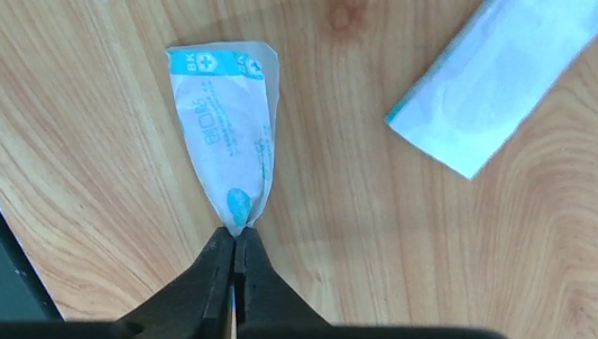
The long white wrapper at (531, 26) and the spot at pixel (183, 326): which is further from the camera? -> The long white wrapper at (531, 26).
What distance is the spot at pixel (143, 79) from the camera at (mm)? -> Around 127 mm.
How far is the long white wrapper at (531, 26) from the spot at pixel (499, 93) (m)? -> Around 0.018 m.
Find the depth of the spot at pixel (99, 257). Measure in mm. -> Around 152 mm.
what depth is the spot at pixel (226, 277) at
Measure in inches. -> Around 3.9 in.
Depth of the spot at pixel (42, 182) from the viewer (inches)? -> Around 5.5 in.
